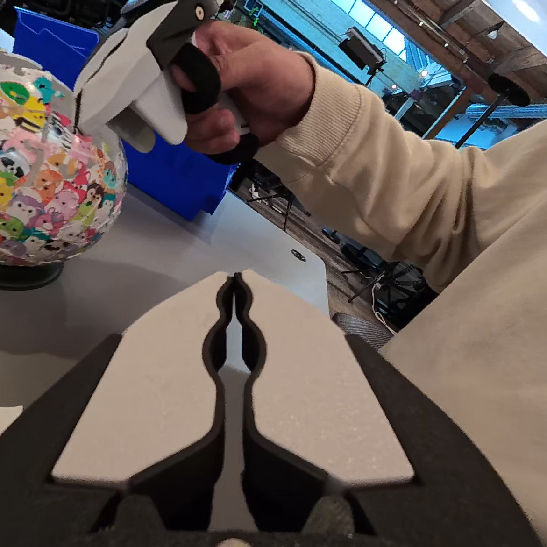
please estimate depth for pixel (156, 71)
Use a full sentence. The distance between the lens and pixel (156, 71) is 8.3 in.
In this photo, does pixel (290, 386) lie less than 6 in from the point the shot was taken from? yes
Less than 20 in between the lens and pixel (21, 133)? yes
